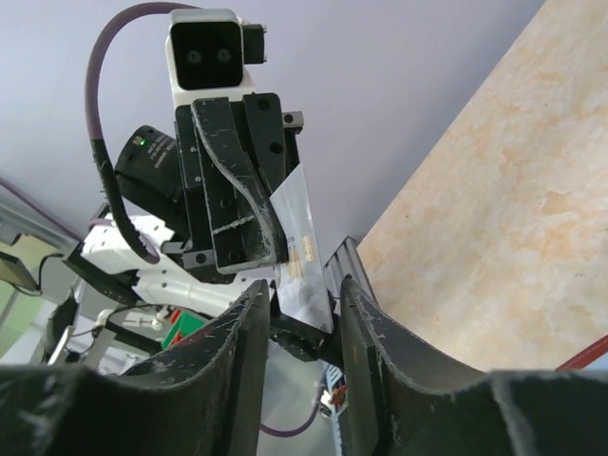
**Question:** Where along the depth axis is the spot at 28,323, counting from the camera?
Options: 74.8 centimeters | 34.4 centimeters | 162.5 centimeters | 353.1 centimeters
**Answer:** 353.1 centimeters

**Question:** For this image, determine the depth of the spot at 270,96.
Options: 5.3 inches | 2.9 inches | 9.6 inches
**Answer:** 9.6 inches

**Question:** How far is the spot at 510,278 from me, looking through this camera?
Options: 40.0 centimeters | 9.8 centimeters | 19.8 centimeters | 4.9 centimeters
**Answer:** 40.0 centimeters

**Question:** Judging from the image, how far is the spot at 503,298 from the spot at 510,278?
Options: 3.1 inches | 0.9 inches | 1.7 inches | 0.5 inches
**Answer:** 0.9 inches

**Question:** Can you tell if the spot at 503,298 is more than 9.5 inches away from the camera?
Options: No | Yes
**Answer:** Yes

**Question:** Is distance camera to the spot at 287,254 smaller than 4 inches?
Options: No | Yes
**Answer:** No

